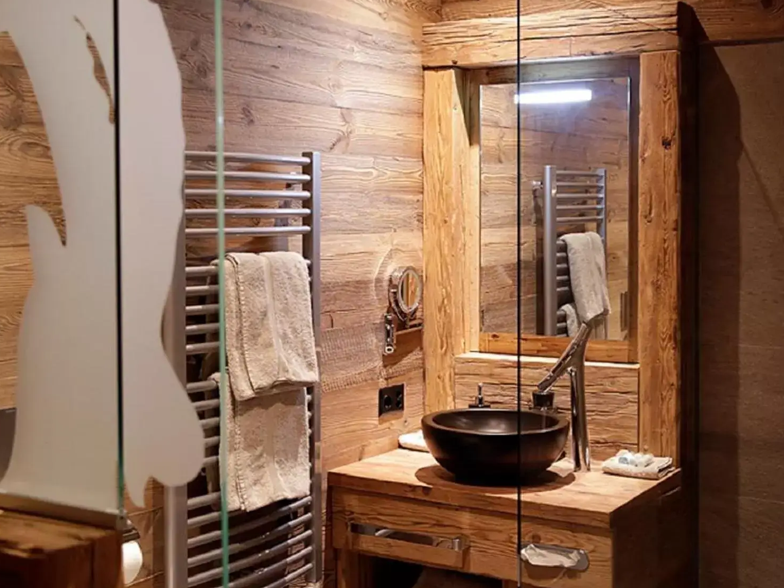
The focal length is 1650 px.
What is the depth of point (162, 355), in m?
2.449
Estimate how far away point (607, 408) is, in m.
4.225
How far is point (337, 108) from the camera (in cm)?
444.7
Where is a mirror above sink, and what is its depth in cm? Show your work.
Pixel: (556, 204)
Edge pixels: (554, 353), (559, 62)
Span in the image = sqrt((559 - 554)^2 + (353 - 62)^2) = 291 px
Physical span ≈ 77.0 cm
Distance = focal length * physical span / span in the image = 1650 * 77.0 / 291 = 436.6 cm
